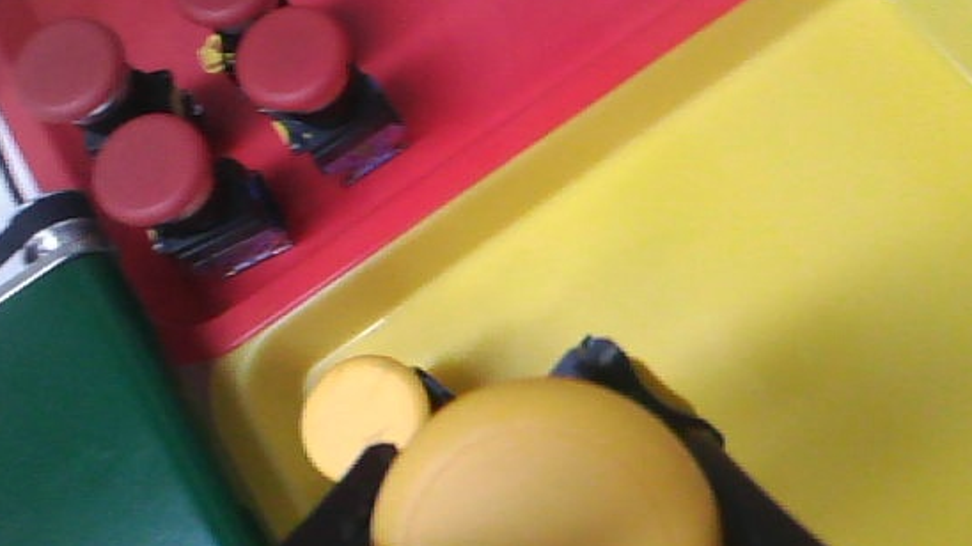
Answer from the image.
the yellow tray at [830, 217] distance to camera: 0.33 m
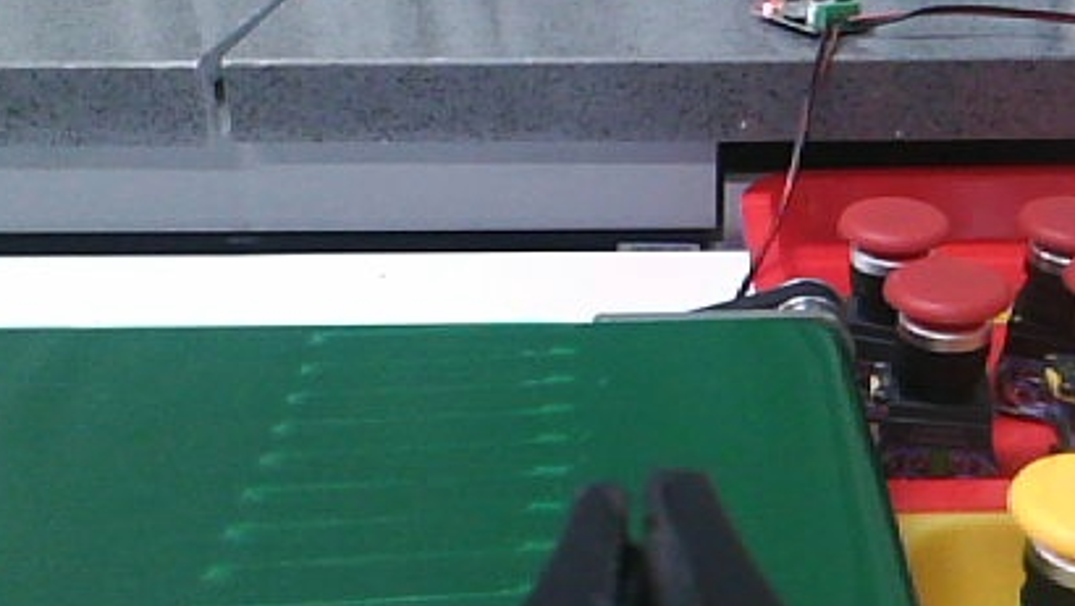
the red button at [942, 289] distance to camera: 0.39 m
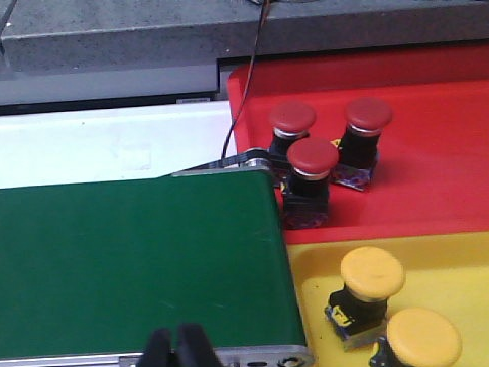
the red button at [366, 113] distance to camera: 0.40 m
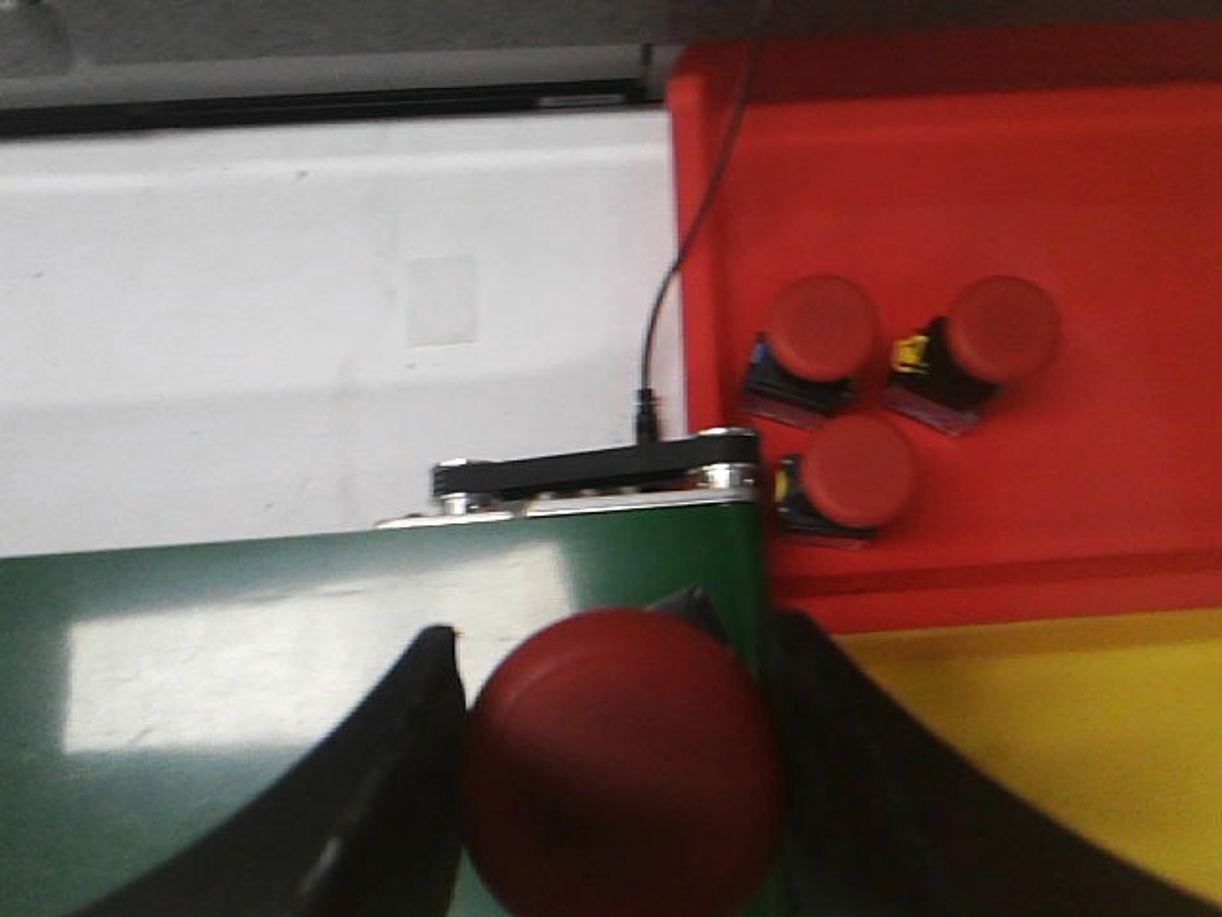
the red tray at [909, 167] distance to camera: 0.42 m
